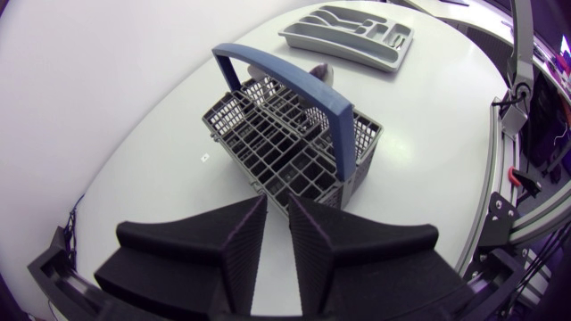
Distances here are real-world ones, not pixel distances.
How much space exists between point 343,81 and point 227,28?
0.529 metres

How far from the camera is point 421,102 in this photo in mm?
350

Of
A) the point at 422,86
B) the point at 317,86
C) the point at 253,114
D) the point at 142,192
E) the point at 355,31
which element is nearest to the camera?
the point at 317,86

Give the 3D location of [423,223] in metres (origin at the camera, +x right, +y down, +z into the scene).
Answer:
(0.223, 0.119, 0.232)

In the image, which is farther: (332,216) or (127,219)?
(127,219)

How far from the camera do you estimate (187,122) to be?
50.0 cm

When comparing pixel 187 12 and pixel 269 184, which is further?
pixel 187 12

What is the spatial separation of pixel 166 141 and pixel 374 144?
49.0cm

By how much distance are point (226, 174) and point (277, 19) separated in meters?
0.727

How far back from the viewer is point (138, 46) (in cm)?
47.6

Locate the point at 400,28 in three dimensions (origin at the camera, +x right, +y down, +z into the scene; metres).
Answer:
(0.406, -0.388, 0.493)

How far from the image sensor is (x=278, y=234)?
29.0 centimetres

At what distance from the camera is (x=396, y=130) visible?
13.09 inches

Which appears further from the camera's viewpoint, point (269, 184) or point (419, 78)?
point (419, 78)

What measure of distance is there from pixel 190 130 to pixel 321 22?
52.6cm

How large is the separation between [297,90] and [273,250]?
24.0 cm

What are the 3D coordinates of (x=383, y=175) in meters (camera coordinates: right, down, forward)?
(0.174, 0.049, 0.296)

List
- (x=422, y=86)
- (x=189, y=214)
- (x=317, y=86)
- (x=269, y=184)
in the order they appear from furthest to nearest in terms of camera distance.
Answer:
(x=422, y=86) > (x=189, y=214) > (x=269, y=184) > (x=317, y=86)

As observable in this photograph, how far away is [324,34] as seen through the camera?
532 mm

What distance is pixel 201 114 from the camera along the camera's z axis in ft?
1.650

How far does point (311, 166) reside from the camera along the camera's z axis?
210 millimetres

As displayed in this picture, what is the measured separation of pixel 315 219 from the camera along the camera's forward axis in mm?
64

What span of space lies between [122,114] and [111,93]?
0.088 meters
